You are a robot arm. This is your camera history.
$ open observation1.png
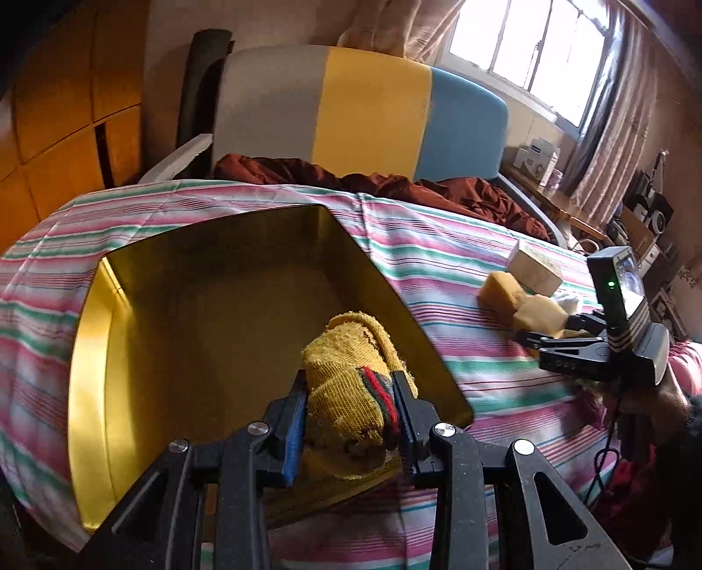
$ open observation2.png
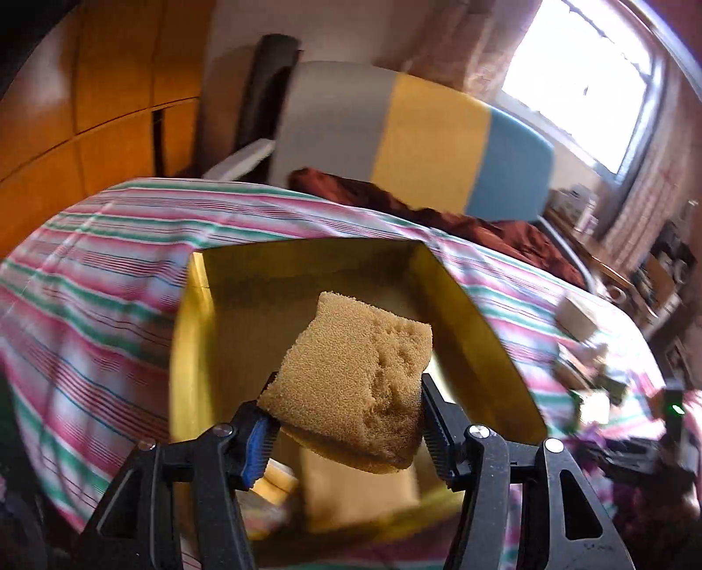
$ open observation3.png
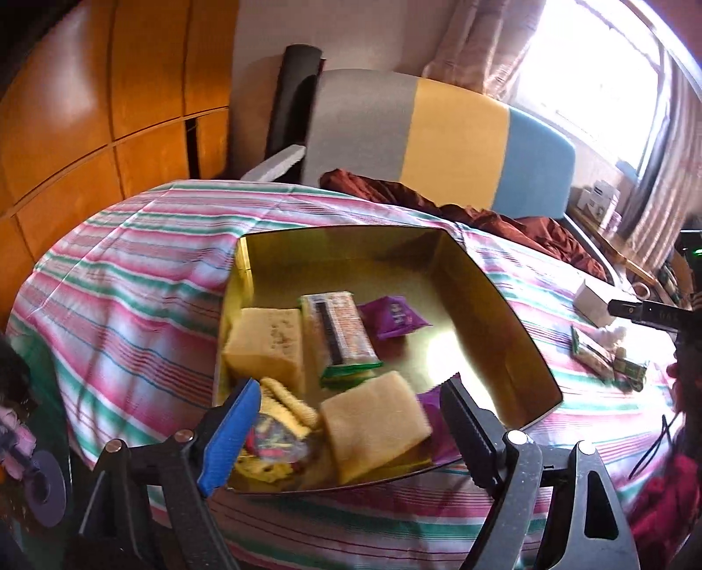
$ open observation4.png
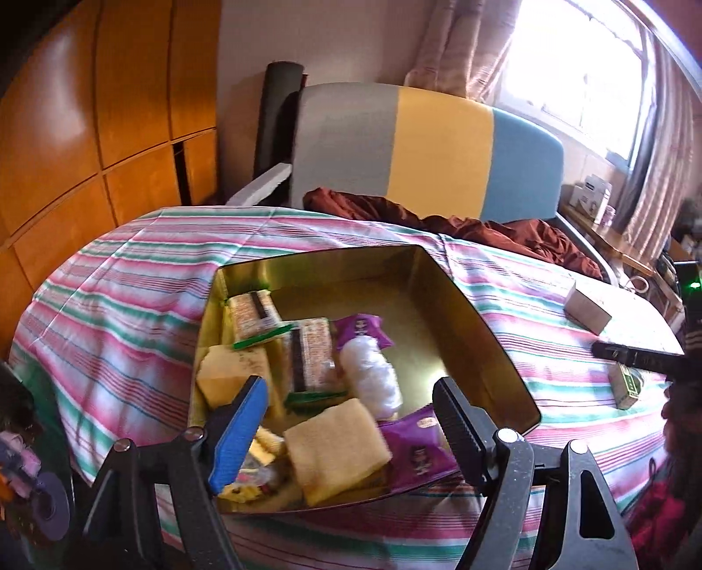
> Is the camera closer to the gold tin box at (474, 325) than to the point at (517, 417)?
No.
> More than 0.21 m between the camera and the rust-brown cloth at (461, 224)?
Yes.
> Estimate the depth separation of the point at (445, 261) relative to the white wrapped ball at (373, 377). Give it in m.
0.214 m.
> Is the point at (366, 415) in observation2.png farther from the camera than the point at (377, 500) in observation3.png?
No.
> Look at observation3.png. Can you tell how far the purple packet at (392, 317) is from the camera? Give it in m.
0.251 m.
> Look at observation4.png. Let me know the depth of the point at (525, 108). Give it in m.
0.842 m.
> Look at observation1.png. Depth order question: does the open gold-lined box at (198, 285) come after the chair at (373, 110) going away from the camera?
No.
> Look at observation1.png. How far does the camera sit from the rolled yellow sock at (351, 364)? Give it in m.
0.103 m.
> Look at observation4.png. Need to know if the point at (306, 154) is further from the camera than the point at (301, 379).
Yes.
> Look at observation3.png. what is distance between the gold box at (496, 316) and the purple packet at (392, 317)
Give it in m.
0.126 m.
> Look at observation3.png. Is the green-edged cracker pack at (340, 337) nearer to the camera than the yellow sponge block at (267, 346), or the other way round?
The yellow sponge block.
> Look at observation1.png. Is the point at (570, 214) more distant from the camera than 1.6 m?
No.
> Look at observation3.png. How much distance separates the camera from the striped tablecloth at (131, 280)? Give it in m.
0.291 m.
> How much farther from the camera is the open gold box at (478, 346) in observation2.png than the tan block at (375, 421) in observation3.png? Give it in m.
0.095 m.
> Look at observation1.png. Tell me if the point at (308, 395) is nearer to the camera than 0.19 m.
Yes.
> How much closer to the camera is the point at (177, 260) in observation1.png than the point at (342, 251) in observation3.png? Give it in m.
0.086 m.
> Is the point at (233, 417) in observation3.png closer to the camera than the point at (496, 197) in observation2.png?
Yes.
